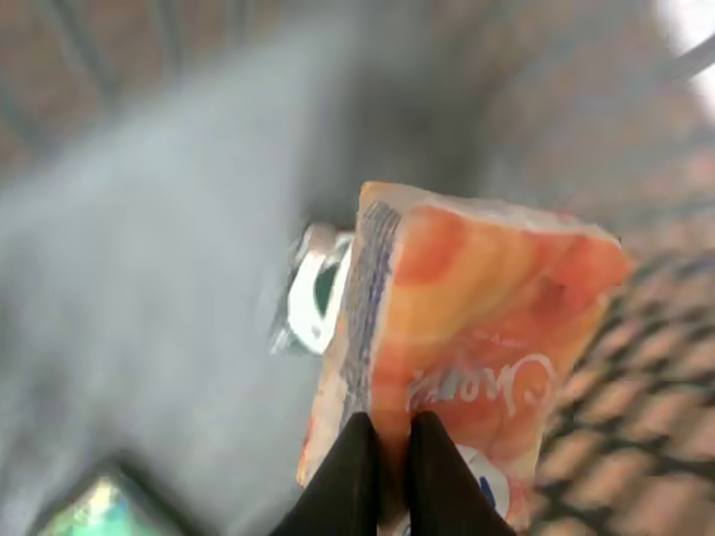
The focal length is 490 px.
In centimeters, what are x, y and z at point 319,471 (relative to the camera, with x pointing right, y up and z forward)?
(-0.6, -3.1, 7.3)

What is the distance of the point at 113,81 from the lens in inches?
8.95

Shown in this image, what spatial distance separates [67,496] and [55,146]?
0.572 ft

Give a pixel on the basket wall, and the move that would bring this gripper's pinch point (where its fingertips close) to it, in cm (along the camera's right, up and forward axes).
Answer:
(681, 395), offset (13.3, -2.0, 10.1)

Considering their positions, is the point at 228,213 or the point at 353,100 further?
the point at 353,100

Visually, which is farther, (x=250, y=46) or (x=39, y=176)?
(x=250, y=46)

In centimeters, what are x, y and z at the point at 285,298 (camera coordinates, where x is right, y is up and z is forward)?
(-3.9, -1.7, 27.1)

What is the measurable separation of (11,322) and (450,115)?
27.5 cm

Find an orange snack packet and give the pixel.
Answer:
(480,335)

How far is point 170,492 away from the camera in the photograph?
26.2 cm

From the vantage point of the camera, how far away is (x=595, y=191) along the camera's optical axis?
284 millimetres

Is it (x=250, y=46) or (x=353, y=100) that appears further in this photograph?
(x=353, y=100)

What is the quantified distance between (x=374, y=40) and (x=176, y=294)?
194 mm

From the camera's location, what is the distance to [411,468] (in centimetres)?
7.4

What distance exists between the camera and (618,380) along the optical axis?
221 mm

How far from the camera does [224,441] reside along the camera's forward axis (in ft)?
0.891

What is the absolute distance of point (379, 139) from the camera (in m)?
0.311

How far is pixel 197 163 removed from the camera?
27.8cm

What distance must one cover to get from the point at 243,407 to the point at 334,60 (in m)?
0.214
